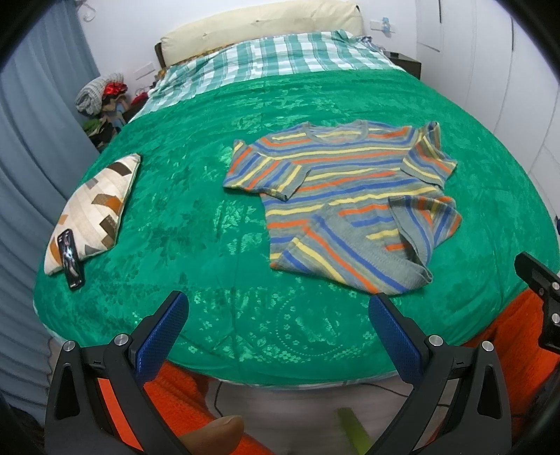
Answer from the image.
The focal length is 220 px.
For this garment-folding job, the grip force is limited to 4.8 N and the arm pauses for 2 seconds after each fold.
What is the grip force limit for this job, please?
4.8 N
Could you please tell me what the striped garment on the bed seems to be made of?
It seems to be made of a soft knitted fabric.
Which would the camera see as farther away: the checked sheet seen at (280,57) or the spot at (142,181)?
The checked sheet seen at (280,57)
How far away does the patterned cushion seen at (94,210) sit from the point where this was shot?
0.408 metres
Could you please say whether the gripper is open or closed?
The gripper is open, with its jaws spread apart.
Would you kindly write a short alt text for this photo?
A wrist-camera view of a bedroom, with clothing laid out on a bed in front of a gripper.
